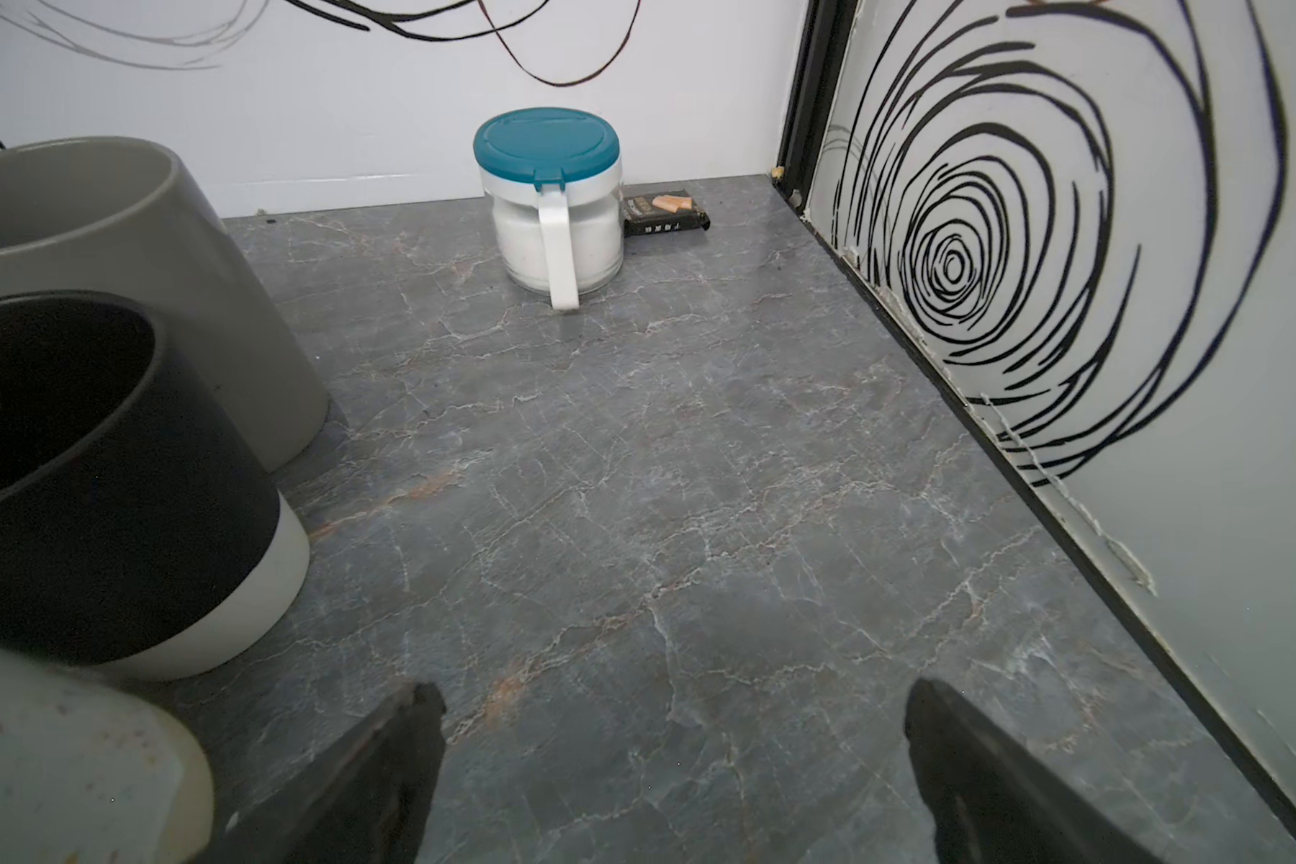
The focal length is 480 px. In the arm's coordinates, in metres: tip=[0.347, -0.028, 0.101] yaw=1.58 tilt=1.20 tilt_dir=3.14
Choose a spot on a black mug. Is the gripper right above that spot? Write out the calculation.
Black mug: at (151, 532)
Spot straight below the gripper: (660, 786)
Gap right in the picture ~ -0.144 m
Gap up in the picture ~ 0.046 m
Picture right, in the arm's axes = (cos(yaw), sin(yaw)) = (cos(1.58), sin(1.58)) = (-0.009, 1.000)
Picture up, in the arm's axes = (-sin(yaw), cos(yaw)) = (-1.000, -0.009)
Move = gap right * picture right + gap up * picture up = -0.144 * (-0.009, 1.000) + 0.046 * (-1.000, -0.009) = (-0.045, -0.144) m
Goal = tip + move = (0.347, -0.028) + (-0.045, -0.144) = (0.302, -0.172) m
Length of the move = sqrt((-0.045)**2 + (-0.144)**2) = 0.151 m
Lined up (within 0.02 m)? 0.151 >= 0.02, so no
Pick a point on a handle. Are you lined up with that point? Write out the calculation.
Handle: at (554, 217)
Spot straight below the gripper: (660, 786)
Gap right in the picture ~ -0.060 m
Gap up in the picture ~ 0.227 m
Picture right, in the arm's axes = (cos(yaw), sin(yaw)) = (cos(1.58), sin(1.58)) = (-0.009, 1.000)
Picture up, in the arm's axes = (-sin(yaw), cos(yaw)) = (-1.000, -0.009)
Move = gap right * picture right + gap up * picture up = -0.060 * (-0.009, 1.000) + 0.227 * (-1.000, -0.009) = (-0.226, -0.062) m
Goal = tip + move = (0.347, -0.028) + (-0.226, -0.062) = (0.121, -0.090) m
Length of the move = sqrt((-0.226)**2 + (-0.062)**2) = 0.234 m
Lined up (within 0.02 m)? 0.234 >= 0.02, so no
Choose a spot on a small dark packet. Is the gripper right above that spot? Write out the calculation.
Small dark packet: at (645, 217)
Spot straight below the gripper: (660, 786)
Gap right in the picture ~ -0.015 m
Gap up in the picture ~ 0.330 m
Picture right, in the arm's axes = (cos(yaw), sin(yaw)) = (cos(1.58), sin(1.58)) = (-0.009, 1.000)
Picture up, in the arm's axes = (-sin(yaw), cos(yaw)) = (-1.000, -0.009)
Move = gap right * picture right + gap up * picture up = -0.015 * (-0.009, 1.000) + 0.330 * (-1.000, -0.009) = (-0.330, -0.018) m
Goal = tip + move = (0.347, -0.028) + (-0.330, -0.018) = (0.017, -0.046) m
Length of the move = sqrt((-0.330)**2 + (-0.018)**2) = 0.330 m
Lined up (within 0.02 m)? 0.330 >= 0.02, so no
